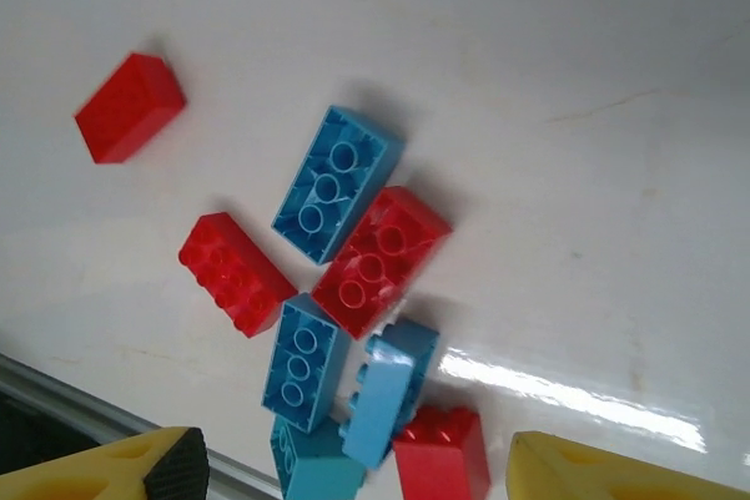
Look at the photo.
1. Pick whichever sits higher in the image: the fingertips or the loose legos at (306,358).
The loose legos at (306,358) is higher in the image.
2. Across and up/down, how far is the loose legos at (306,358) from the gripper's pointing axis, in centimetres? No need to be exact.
You'd move 2 centimetres left and 7 centimetres down.
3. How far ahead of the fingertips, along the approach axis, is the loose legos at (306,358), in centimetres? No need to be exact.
Looks like 13 centimetres.
